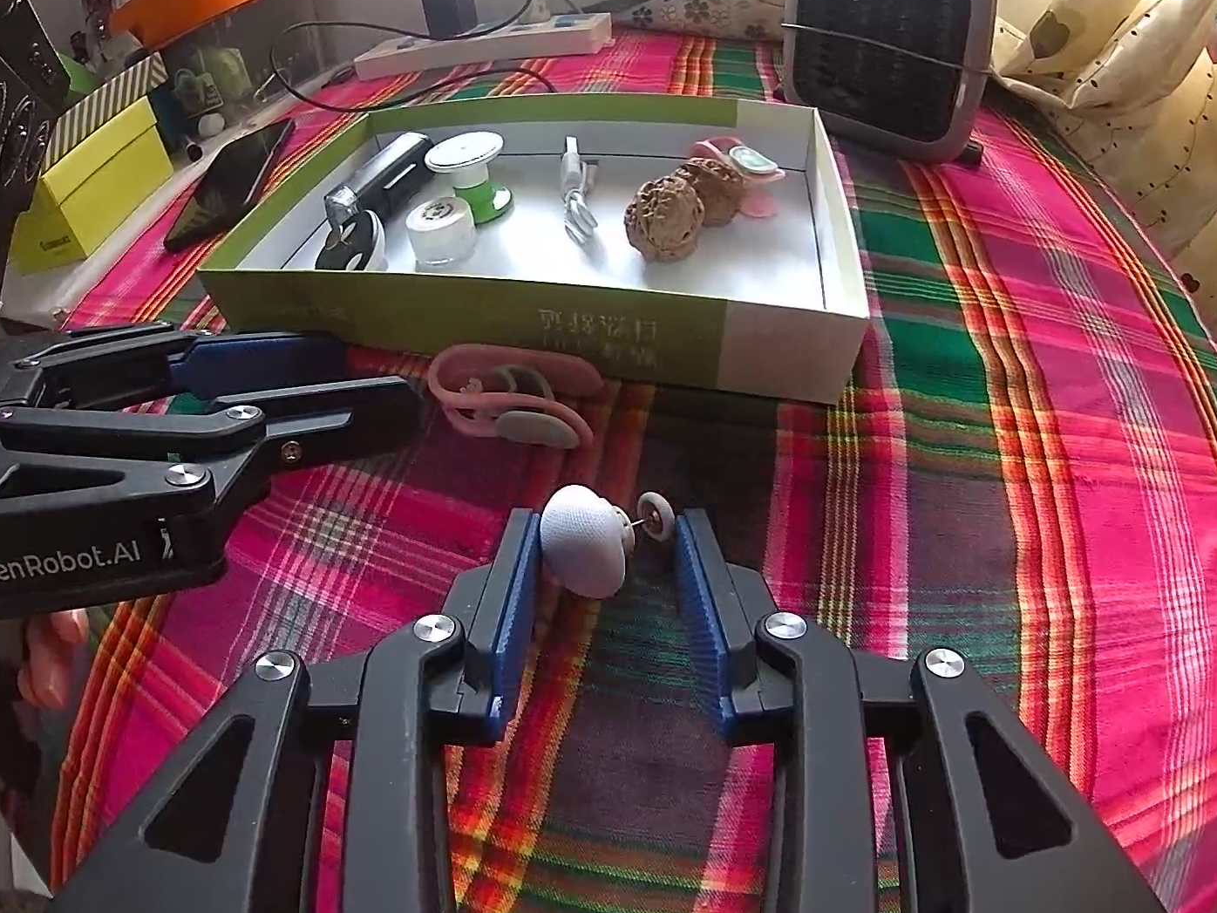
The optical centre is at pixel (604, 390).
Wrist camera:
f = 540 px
Input: Compute the position of the little disc relative to the camera in centimeters. Axis convention: x right, y down, z forward.
Output: (-0.3, 3.1, 10.6)
